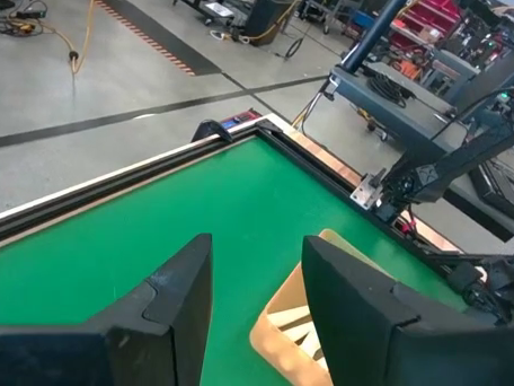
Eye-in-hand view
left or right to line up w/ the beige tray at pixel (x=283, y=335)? right
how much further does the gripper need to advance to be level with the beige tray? approximately 252 mm
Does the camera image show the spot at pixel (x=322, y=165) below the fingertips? no
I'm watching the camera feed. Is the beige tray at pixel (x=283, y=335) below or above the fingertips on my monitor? below
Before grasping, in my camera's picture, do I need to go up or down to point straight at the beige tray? down
